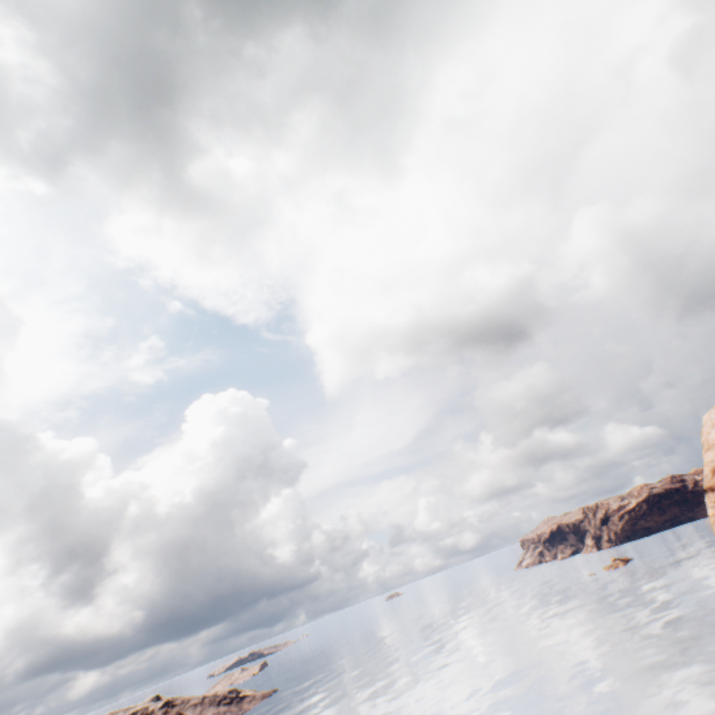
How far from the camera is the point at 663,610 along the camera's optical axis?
64.4 m

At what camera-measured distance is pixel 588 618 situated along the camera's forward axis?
2973 inches

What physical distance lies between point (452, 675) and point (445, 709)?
16.4 meters

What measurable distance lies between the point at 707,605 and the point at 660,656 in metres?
17.4

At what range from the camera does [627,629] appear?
62489 mm

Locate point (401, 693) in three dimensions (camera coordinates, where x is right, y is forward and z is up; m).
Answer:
(8.03, 74.85, -59.75)

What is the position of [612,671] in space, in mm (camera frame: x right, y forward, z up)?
(31188, 50641, -38246)

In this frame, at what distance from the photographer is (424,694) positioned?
2726 inches

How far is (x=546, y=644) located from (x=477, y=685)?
14.9 m

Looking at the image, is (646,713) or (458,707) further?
(458,707)

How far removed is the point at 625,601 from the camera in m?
77.1

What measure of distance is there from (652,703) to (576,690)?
11097mm

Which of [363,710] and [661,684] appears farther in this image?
[363,710]

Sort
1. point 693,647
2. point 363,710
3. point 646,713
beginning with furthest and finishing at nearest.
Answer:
point 363,710 > point 693,647 > point 646,713

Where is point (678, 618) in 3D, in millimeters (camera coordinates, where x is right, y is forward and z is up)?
(45772, 58645, -37090)

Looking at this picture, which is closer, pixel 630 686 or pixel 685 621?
pixel 630 686

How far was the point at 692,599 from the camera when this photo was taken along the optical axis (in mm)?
64487

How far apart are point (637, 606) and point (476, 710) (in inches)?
1440

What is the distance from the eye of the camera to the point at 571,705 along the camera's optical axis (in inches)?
1820

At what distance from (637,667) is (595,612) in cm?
3307

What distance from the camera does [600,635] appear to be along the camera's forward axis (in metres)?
64.3

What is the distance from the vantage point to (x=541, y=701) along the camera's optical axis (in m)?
50.1

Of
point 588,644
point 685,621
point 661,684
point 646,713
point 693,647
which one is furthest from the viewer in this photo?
point 588,644
